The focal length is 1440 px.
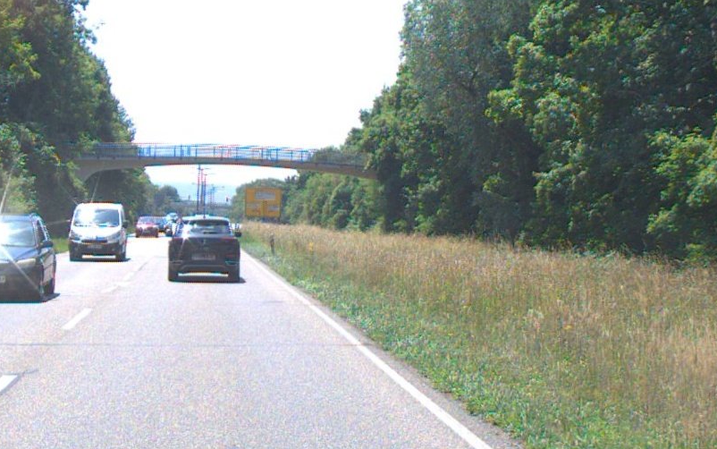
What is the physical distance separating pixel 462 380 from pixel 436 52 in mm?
53424

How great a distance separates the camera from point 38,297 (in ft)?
87.1

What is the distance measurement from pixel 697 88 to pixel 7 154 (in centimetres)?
4047

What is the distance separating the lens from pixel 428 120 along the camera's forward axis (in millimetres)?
69670

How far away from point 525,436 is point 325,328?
32.6 ft

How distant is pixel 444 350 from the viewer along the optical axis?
16278 mm

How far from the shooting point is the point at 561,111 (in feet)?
154

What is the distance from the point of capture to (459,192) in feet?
260

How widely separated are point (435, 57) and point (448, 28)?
1821 mm

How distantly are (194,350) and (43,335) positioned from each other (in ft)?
8.39

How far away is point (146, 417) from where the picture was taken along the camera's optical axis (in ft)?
36.1

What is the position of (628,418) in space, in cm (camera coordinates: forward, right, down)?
(1202, 219, 150)

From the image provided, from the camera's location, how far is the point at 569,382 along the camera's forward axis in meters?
14.2

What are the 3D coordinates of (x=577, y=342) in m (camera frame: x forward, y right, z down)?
(15.10, 2.24, 1.15)

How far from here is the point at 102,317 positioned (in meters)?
21.9

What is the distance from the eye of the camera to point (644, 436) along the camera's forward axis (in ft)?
34.7

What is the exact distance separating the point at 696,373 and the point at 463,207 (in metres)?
68.1

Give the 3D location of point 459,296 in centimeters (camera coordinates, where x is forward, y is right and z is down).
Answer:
(2258, 155, 106)
